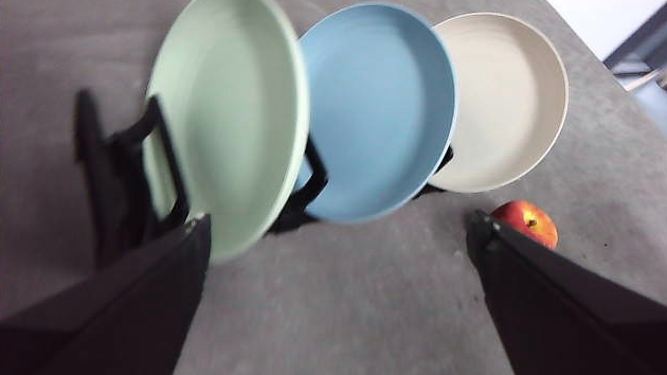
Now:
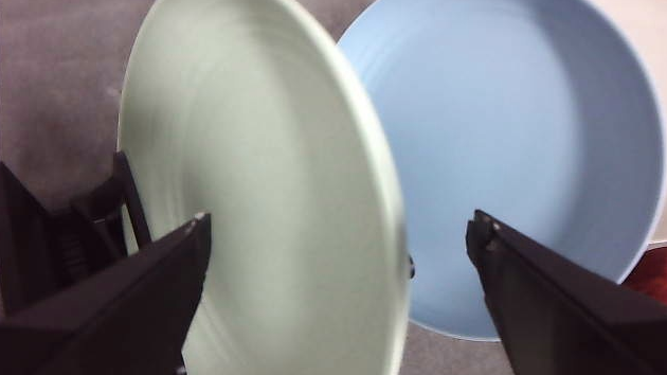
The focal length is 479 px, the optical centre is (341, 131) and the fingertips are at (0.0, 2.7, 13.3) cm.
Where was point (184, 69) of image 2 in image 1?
[193, 53]
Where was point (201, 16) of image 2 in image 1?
[208, 18]
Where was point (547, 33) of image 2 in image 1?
[409, 43]
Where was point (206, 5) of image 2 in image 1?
[216, 12]
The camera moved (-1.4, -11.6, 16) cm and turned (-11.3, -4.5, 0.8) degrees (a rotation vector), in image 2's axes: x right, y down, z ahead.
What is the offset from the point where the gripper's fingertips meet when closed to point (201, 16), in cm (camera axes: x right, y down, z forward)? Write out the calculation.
Same point in image 1: (208, 18)
Lens distortion: small
With the camera's turn undone = (208, 18) rotated by (11.3, 4.5, -0.8) degrees = (238, -83)
Disparity in y = -83 - 16 = -99 px
Pixels from centre = -83 - 131 = -214 px
Depth = (focal length × move down - pixels from centre × move ahead) / disparity = (479 × (-11.6) - (-214) × 16) / (-99) = (-5556.4 - (-3424)) / (-99) = -2132.4 / (-99) = 21.5 cm
Right of the camera = (x - centre x) × depth / focal length = (201 - 341) × 21.5 / 479 = -6.3 cm
Down from the camera = (y - centre y) × depth / focal length = (16 - 131) × 21.5 / 479 = -5.2 cm
Offset = (right, down, depth) - fingertips = (-6.3, -5.2, 21.5) - (0.0, 2.7, 13.3) = (-6.3, -7.9, 8.2) cm
Between the fingers? no
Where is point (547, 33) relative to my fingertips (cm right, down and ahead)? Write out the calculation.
Same point in image 1: (409, 43)
Lens distortion: small
With the camera's turn undone = (409, 43) rotated by (11.3, 4.5, -0.8) degrees = (451, -63)
Disparity in x = 451 - 547 = -96 px
Pixels from centre = 451 - 341 = 110 px
Depth = (focal length × move right - pixels from centre × move ahead) / disparity = (479 × (-1.4) - 110 × 16) / (-96) = (-670.6 - 1760) / (-96) = -2430.6 / (-96) = 25.3 cm
Right of the camera = (x - centre x) × depth / focal length = (547 - 341) × 25.3 / 479 = 10.9 cm
Down from the camera = (y - centre y) × depth / focal length = (33 - 131) × 25.3 / 479 = -5.2 cm
Offset = (right, down, depth) - fingertips = (10.9, -5.2, 25.3) - (0.0, 2.7, 13.3) = (10.9, -7.9, 12.0) cm
Between the fingers? no
